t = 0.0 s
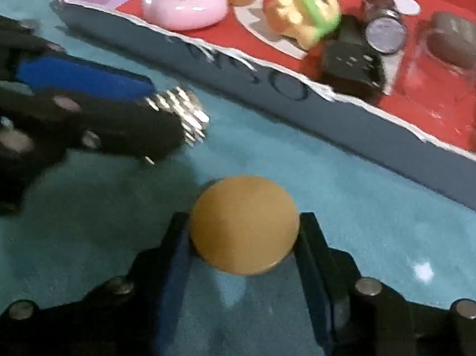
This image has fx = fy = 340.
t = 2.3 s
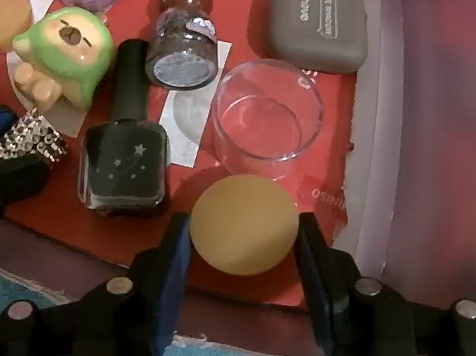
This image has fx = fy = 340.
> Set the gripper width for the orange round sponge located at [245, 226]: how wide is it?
around 1.5 inches
